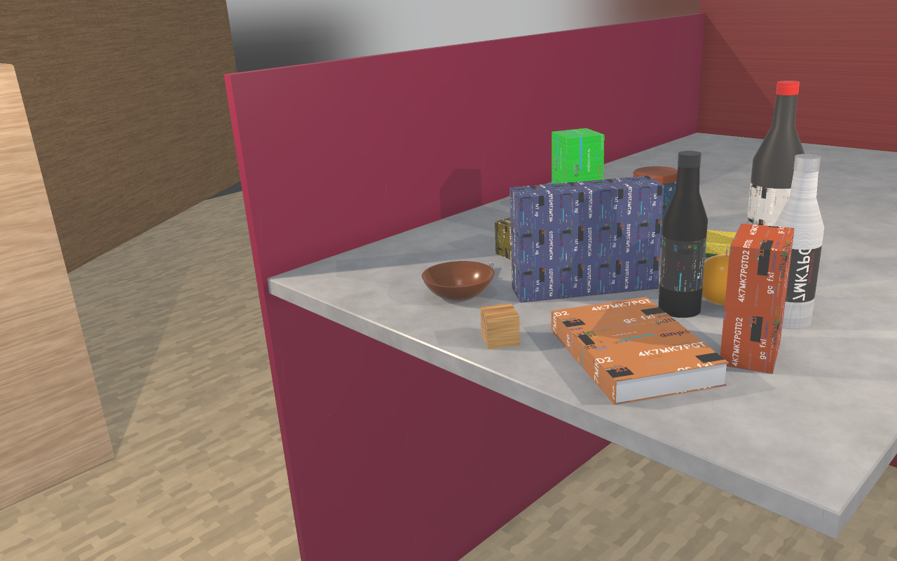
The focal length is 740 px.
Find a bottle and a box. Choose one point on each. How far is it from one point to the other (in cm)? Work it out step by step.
Bottle: pixel (804, 241), depth: about 96.3 cm
Box: pixel (756, 296), depth: about 87.7 cm
Offset across the image: about 11.9 cm
Depth offset = 96.3 - 87.7 = 8.6 cm
Total distance = sqrt(offset across the image^2 + depth offset^2) = sqrt(11.9^2 + 8.6^2) = 14.7 cm
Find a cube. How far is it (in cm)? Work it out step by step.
Pixel: (500, 326)
Edges: (498, 305), (502, 347)
Apparent size = sqrt((502 - 498)^2 + (347 - 305)^2) = 42 px
True size: about 5.7 cm
Depth = focal length * true size / apparent size = 740 * 5.7 / 42 = 100.4 cm
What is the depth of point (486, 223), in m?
1.533
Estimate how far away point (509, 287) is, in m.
1.204
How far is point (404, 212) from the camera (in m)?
1.496
